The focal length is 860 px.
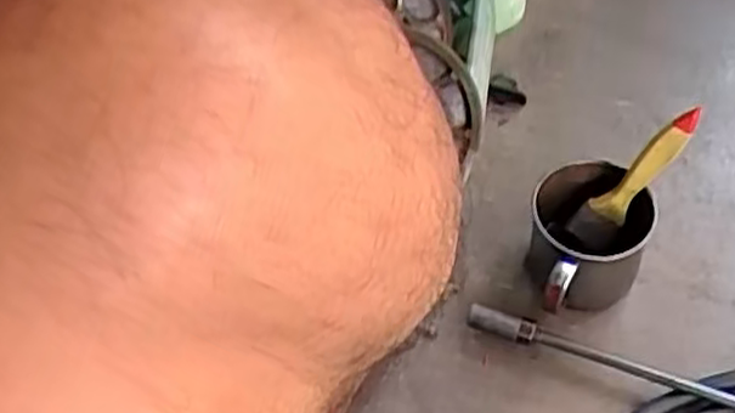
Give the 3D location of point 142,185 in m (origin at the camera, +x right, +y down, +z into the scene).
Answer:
(-0.039, -0.004, 0.150)

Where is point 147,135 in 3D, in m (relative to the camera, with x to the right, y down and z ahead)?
(-0.038, -0.012, 0.149)

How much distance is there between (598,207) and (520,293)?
0.286ft

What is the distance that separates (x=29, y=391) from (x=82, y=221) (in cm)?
4.3

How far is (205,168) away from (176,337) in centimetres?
3.8

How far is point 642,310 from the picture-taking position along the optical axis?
2.105ft

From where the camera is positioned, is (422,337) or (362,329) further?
(422,337)

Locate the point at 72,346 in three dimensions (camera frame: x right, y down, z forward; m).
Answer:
(-0.056, 0.027, 0.167)

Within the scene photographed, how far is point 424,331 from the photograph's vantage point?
0.638 metres

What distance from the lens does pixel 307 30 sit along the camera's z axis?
0.572 feet

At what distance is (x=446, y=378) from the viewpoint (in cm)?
62.8

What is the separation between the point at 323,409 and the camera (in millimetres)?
231

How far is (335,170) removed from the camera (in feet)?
0.547

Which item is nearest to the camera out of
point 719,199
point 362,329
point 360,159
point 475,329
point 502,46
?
point 360,159

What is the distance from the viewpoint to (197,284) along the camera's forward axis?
162 mm

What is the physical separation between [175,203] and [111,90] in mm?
22

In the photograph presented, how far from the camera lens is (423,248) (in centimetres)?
19.5

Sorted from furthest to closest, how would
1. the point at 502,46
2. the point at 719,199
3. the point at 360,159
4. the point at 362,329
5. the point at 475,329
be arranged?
the point at 502,46 → the point at 719,199 → the point at 475,329 → the point at 362,329 → the point at 360,159

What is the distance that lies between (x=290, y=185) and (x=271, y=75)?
0.81 inches

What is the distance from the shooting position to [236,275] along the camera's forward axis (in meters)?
0.165

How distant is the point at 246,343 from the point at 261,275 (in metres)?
0.024

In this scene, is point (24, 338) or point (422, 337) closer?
point (24, 338)

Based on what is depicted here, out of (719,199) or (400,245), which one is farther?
(719,199)
